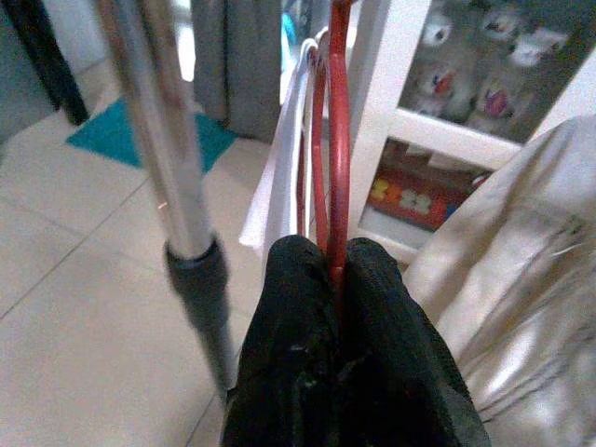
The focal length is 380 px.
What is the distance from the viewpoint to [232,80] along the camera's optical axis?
3.533 ft

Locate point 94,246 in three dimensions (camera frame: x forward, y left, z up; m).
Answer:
(1.008, 0.552, -0.074)

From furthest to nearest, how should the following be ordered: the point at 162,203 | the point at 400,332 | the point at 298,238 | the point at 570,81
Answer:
the point at 570,81 > the point at 162,203 > the point at 298,238 > the point at 400,332

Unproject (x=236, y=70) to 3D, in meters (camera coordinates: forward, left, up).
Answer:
(1.047, 0.175, 0.417)

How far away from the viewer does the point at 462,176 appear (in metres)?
0.80

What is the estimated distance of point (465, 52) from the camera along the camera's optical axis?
659mm

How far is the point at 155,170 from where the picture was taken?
0.14m

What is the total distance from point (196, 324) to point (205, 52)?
990mm

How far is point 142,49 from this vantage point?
0.10m

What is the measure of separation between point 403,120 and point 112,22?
2.209 feet

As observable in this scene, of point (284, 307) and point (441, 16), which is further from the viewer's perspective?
point (441, 16)

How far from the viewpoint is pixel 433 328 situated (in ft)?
0.23

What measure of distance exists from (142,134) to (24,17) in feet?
4.28

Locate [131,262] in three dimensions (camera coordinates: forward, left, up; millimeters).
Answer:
(986, 441, -114)

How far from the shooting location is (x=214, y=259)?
0.595ft

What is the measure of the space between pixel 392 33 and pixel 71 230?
3.126 ft

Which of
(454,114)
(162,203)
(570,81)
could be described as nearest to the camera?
(162,203)

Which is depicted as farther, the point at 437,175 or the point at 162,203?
the point at 437,175

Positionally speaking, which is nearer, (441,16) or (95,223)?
(441,16)

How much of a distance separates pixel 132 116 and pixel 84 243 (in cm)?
104.1

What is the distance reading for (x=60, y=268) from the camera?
0.96 metres

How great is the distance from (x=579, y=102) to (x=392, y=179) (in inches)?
18.91

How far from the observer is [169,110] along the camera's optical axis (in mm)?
118
